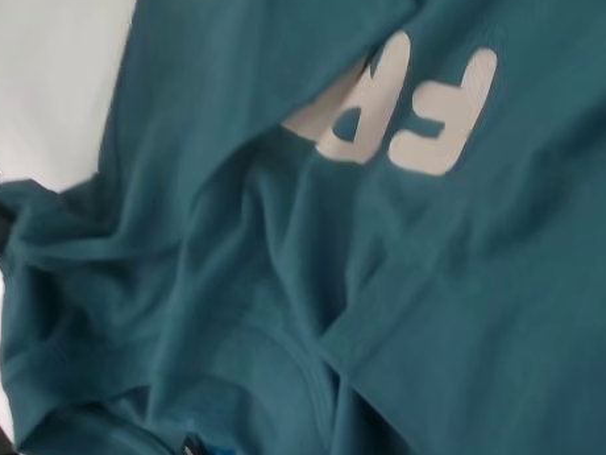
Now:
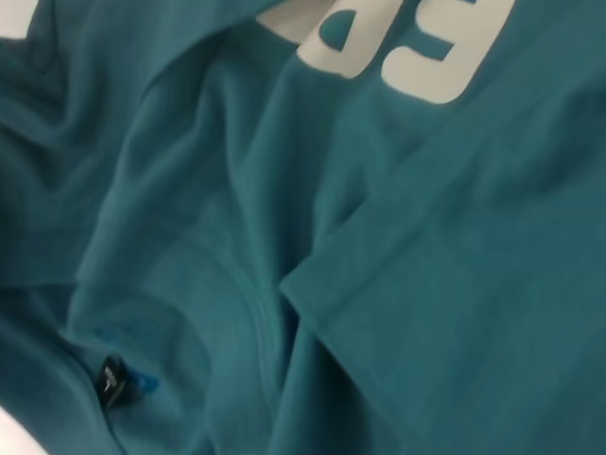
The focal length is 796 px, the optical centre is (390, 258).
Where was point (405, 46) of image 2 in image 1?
[405, 130]
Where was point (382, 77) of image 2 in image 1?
[389, 157]
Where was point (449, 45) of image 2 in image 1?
[441, 125]
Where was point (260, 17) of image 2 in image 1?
[284, 123]
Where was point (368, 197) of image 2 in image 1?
[387, 261]
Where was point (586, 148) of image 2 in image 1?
[557, 192]
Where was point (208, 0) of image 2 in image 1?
[240, 117]
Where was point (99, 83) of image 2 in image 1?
[161, 199]
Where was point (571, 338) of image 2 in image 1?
[561, 356]
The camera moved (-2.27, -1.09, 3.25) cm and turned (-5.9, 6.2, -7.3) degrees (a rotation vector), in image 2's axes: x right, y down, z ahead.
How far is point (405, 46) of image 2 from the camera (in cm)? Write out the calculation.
Same point in image 1: (405, 130)
Lens distortion: small
Corrected for the turn = (405, 130) rotated by (5.9, -6.2, 7.3) degrees = (340, 41)
Parallax in x = 340 − 405 = -65 px
Pixels from centre = 340 − 390 = -50 px
Depth = (focal length × move right − pixels from centre × move ahead) / parallax = (796 × (-2.27) − (-50) × 3.25) / (-65) = (-1806.92 − (-162.5)) / (-65) = -1644.42 / (-65) = 25.3 cm
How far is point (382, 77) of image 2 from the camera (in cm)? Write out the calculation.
Same point in image 1: (389, 157)
Lens distortion: small
Corrected for the turn = (389, 157) rotated by (5.9, -6.2, 7.3) degrees = (320, 67)
Parallax in x = 320 − 382 = -62 px
Pixels from centre = 320 − 390 = -70 px
Depth = (focal length × move right − pixels from centre × move ahead) / parallax = (796 × (-2.27) − (-70) × 3.25) / (-62) = (-1806.92 − (-227.5)) / (-62) = -1579.42 / (-62) = 25.5 cm
